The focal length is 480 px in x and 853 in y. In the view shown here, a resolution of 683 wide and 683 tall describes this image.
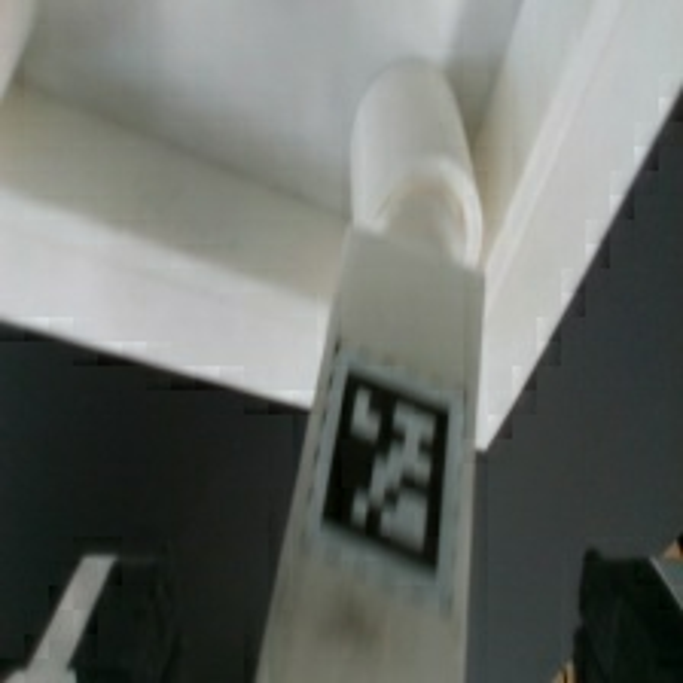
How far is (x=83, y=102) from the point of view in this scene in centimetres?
13.6

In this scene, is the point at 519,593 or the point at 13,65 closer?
the point at 13,65

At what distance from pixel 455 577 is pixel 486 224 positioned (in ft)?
0.221

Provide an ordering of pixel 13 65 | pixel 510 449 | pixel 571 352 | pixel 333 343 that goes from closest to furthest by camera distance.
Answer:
pixel 333 343 → pixel 13 65 → pixel 571 352 → pixel 510 449

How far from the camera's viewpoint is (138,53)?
130 mm

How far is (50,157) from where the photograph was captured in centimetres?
12.7

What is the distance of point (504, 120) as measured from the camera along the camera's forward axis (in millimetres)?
129

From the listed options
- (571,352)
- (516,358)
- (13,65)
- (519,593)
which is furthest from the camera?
(519,593)

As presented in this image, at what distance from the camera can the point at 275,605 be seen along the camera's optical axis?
0.081 meters

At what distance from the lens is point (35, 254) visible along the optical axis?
127 mm

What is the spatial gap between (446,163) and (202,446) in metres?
0.136

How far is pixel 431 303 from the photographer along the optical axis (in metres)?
0.102

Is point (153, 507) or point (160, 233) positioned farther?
point (153, 507)

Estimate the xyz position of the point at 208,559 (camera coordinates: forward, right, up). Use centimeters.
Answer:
(24.9, -7.1, -6.5)

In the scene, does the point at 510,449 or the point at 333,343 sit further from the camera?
the point at 510,449

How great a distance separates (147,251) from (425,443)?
0.261 ft

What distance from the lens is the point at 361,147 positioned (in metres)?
0.131

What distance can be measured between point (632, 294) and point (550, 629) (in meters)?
0.163

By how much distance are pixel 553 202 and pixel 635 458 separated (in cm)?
13.9

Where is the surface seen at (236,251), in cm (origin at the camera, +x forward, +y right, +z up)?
(13.4, -3.1, 1.3)

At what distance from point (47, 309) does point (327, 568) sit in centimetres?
9.9

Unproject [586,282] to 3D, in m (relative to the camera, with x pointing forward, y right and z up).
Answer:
(0.175, 0.087, 0.011)

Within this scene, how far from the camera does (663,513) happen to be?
24.5 centimetres
